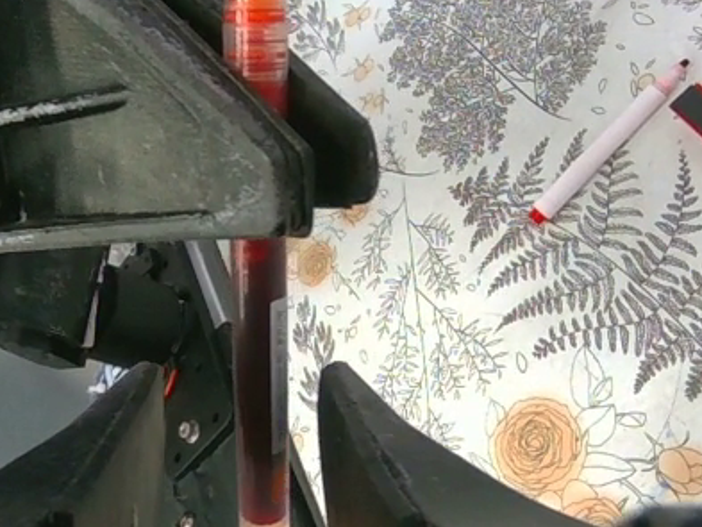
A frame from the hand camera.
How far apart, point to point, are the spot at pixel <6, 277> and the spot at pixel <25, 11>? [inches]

roughly 12.2 in

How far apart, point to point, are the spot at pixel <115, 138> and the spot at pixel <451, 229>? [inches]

roughly 10.9 in

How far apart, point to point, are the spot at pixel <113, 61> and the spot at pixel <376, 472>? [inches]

roughly 3.1 in

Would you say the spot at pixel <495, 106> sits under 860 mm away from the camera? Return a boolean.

True

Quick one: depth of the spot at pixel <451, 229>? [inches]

Roughly 15.4 in from the viewpoint.

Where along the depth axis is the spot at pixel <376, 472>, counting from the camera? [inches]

I'd estimate 3.5 in.

